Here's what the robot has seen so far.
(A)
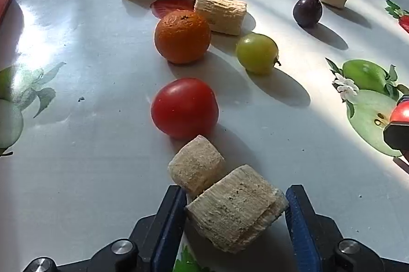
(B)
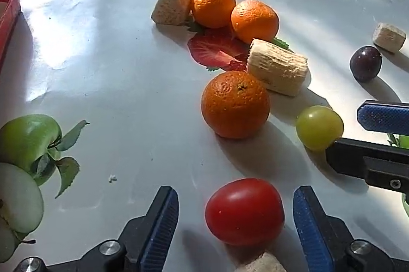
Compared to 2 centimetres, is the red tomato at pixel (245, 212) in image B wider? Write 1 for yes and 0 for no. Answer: 1
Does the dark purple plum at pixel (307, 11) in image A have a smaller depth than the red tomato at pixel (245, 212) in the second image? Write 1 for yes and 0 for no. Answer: 0
